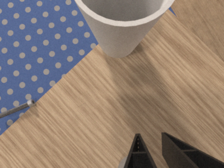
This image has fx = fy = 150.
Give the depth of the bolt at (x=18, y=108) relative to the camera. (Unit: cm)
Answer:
about 18.3 cm
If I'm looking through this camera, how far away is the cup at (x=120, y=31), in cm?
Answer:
about 9.5 cm
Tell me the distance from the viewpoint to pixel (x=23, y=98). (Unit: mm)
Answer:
about 193 mm
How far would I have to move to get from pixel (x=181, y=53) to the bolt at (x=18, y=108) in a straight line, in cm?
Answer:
about 21.5 cm
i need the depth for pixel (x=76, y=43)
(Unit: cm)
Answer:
about 19.9 cm
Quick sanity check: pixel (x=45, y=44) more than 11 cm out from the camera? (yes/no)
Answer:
yes
